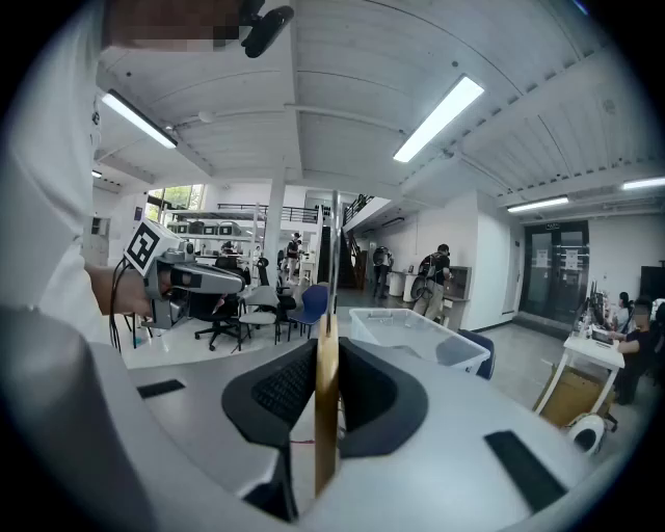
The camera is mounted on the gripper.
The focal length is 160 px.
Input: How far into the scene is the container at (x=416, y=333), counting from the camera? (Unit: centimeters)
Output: 86.0cm
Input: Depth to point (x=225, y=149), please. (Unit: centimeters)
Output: 193.4cm
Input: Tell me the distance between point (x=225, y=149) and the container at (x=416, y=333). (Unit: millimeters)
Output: 3400mm
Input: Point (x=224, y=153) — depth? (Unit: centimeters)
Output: 203.6cm
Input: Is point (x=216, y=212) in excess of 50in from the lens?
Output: yes
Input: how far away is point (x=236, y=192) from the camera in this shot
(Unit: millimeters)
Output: 5919mm
